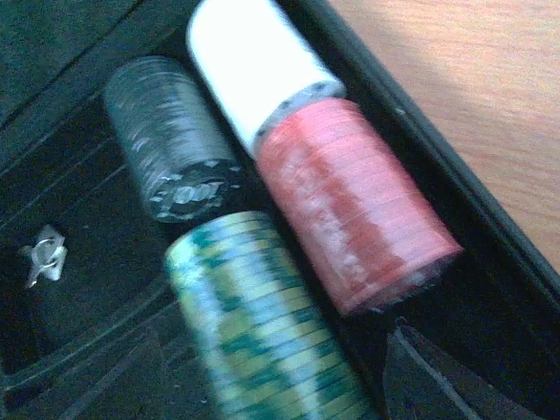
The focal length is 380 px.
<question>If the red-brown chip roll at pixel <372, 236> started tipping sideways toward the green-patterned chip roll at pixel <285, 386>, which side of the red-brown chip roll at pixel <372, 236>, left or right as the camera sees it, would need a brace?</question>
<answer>Left</answer>
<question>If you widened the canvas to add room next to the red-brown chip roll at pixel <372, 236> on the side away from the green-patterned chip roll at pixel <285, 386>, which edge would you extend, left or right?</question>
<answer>Right</answer>
